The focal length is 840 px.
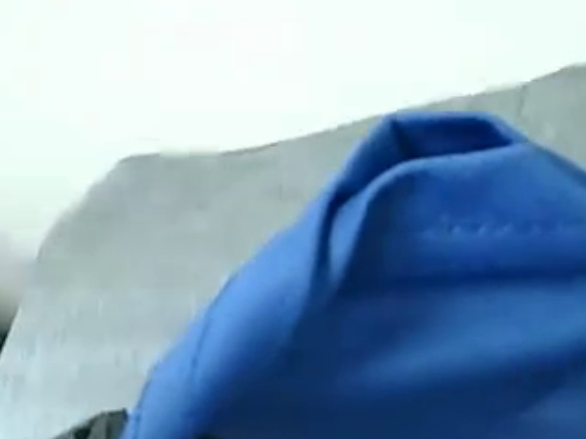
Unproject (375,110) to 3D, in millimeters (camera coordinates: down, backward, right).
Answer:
(-72, -579, 54)

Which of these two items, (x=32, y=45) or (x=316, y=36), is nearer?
(x=316, y=36)

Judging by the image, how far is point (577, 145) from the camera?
1.587 ft

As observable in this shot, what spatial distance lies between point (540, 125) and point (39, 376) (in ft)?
1.155

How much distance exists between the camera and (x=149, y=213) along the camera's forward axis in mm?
628

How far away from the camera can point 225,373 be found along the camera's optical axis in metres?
0.121

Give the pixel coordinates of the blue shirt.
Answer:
(486, 362)

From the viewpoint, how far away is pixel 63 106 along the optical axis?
64.7 cm

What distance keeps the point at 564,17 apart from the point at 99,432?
44.7cm

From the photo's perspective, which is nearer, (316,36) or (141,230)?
(316,36)

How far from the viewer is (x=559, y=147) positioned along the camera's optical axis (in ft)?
1.603

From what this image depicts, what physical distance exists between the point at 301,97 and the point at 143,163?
0.150m

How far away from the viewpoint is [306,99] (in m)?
0.588

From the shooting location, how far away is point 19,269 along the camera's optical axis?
0.808 metres

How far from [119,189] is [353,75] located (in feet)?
0.698

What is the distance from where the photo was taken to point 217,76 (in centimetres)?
59.4

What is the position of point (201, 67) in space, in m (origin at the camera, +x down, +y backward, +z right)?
(-0.106, -0.592, -0.064)
